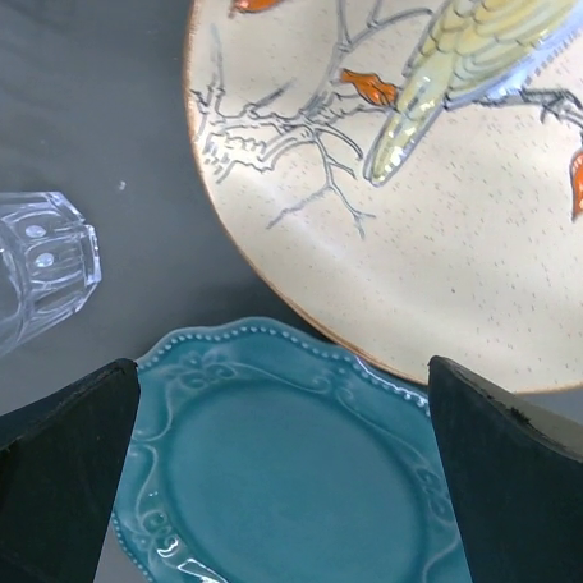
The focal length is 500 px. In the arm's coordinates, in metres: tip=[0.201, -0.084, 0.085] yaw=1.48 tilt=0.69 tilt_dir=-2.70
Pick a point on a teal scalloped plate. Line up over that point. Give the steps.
Teal scalloped plate: at (284, 489)
Where the gripper would land: (327, 327)
Error right in the image ≈ -0.027 m
Error up in the image ≈ -0.093 m
Image right, in the arm's axes = (cos(yaw), sin(yaw)) = (cos(1.48), sin(1.48)) = (0.091, 0.996)
Image up, in the arm's axes = (-sin(yaw), cos(yaw)) = (-0.996, 0.091)
Move = error right × image right + error up × image up = -0.027 × (0.091, 0.996) + (-0.093) × (-0.996, 0.091) = (0.090, -0.035) m
Goal = tip + move = (0.201, -0.084) + (0.090, -0.035) = (0.291, -0.119) m
Distance to move = √(0.090² + (-0.035)²) = 0.097 m
Lined up before moving (within 0.02 m)? 0.097 ≥ 0.02, so no
